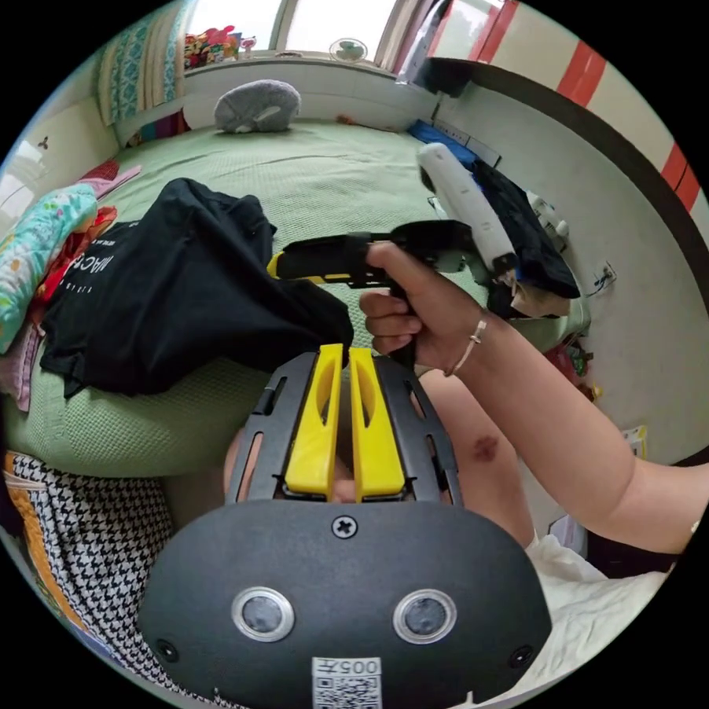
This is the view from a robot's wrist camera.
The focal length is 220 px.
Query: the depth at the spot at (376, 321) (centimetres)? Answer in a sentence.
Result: The spot at (376, 321) appears at a camera distance of 17.7 centimetres.
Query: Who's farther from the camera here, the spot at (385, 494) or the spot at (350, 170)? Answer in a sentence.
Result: Of the spot at (385, 494) and the spot at (350, 170), the one farther from the camera is the spot at (350, 170).
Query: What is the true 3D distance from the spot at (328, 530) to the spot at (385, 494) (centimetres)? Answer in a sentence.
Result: The straight-line distance between the spot at (328, 530) and the spot at (385, 494) is 2.4 centimetres.
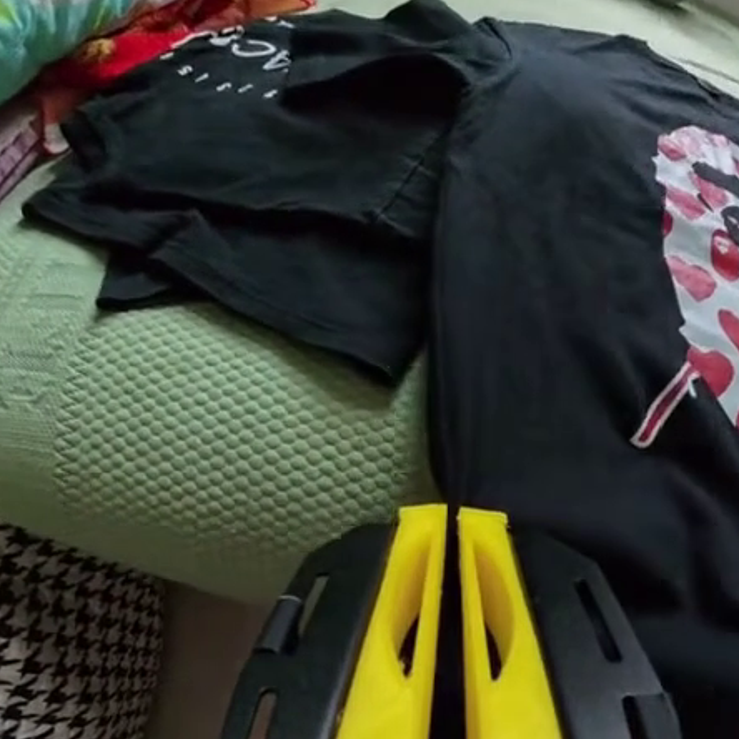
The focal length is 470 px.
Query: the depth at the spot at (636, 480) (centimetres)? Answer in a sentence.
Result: The spot at (636, 480) appears at a camera distance of 21.3 centimetres.
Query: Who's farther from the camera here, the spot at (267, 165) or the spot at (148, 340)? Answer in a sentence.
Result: Of the spot at (267, 165) and the spot at (148, 340), the one farther from the camera is the spot at (267, 165).
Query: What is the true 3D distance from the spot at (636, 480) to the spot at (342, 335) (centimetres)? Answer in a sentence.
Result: The straight-line distance between the spot at (636, 480) and the spot at (342, 335) is 17.0 centimetres.
